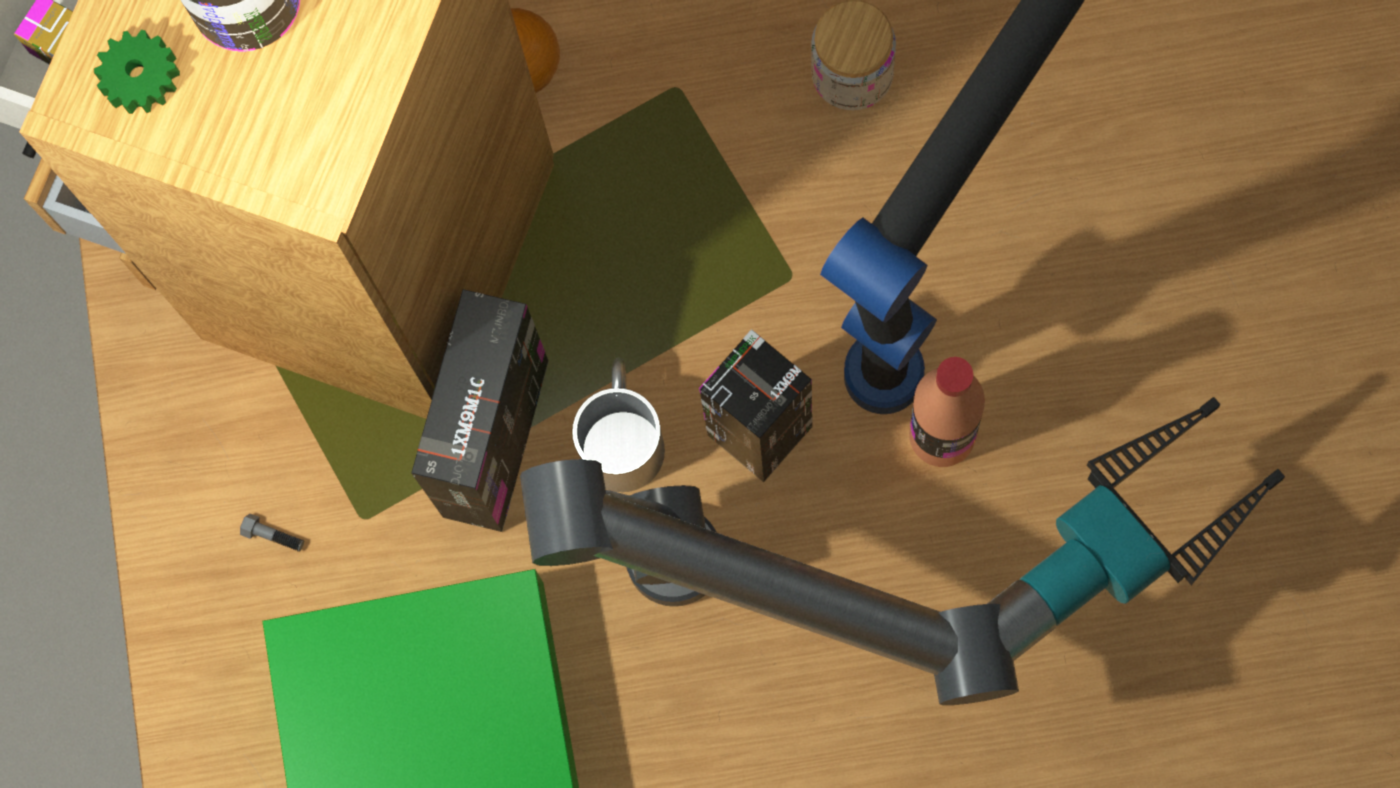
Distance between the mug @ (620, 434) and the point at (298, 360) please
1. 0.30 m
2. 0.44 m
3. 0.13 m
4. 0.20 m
1
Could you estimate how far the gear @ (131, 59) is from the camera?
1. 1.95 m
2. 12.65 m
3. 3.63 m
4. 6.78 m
1
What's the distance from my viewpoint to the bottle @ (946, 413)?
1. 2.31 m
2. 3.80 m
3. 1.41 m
1
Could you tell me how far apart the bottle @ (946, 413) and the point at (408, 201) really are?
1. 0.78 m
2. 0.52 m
2
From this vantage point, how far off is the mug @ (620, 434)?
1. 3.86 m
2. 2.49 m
2
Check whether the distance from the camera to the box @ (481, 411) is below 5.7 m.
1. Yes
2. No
1
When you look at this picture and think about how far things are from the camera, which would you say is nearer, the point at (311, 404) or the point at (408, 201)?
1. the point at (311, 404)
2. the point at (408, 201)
2
